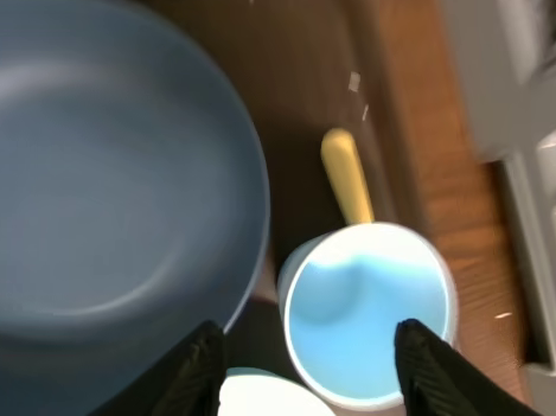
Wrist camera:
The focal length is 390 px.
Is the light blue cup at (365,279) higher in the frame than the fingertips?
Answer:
Yes.
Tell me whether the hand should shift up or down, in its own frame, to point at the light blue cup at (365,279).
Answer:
Shift down.
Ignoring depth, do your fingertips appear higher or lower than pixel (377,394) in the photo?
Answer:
The fingertips are higher in the photo.
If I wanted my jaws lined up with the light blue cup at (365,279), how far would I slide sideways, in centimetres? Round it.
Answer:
Best guess: 3 centimetres to the right.
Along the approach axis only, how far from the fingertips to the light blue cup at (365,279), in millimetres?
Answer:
Looks like 92 millimetres.
